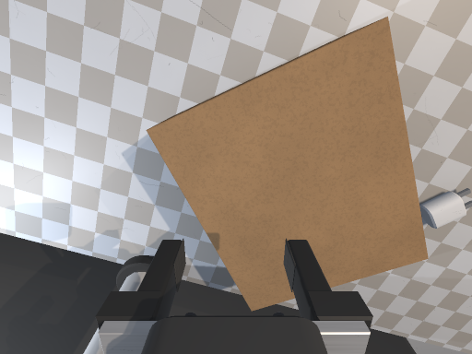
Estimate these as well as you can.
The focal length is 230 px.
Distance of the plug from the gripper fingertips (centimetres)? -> 31.4 cm
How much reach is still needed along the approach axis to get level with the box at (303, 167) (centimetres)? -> 8.1 cm
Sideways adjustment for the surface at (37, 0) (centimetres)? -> Left: 20.7 cm
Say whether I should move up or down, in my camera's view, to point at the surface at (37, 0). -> Up
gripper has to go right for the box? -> Yep
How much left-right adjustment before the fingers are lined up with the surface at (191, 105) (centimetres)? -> Left: 5.3 cm
